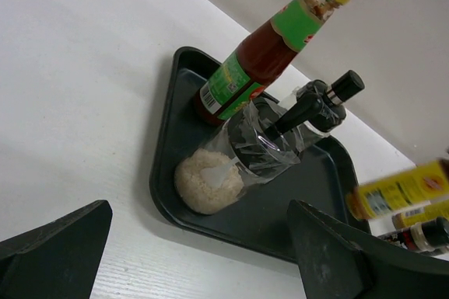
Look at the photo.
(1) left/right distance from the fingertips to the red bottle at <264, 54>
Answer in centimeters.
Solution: 5.9 cm to the right, roughly.
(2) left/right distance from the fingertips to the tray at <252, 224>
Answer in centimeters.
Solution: 5.4 cm to the right, roughly.
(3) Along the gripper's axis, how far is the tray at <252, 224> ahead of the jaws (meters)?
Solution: 0.087 m or so.
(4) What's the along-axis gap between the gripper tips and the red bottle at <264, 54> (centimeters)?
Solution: 18.8 cm ahead.
